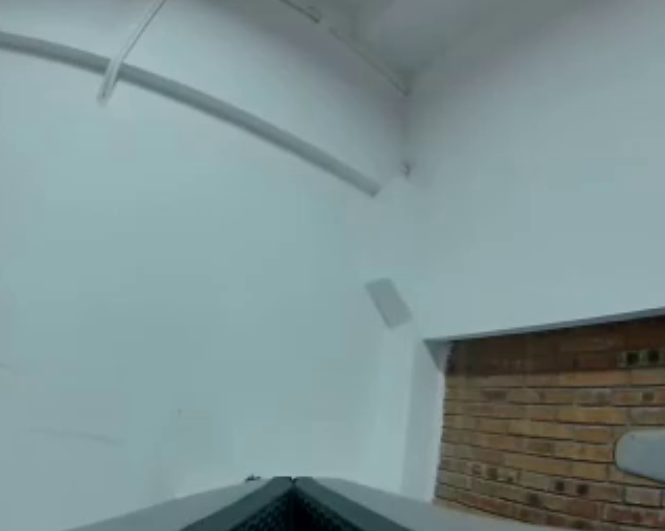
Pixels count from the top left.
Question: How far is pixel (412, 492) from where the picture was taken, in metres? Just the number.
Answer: 1.027

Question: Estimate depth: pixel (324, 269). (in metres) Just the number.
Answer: 1.264

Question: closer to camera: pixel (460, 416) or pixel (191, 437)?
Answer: pixel (191, 437)

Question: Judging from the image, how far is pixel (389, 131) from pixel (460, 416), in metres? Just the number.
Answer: 1.455

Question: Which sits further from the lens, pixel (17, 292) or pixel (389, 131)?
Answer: pixel (389, 131)

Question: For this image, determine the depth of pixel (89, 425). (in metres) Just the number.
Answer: 0.618

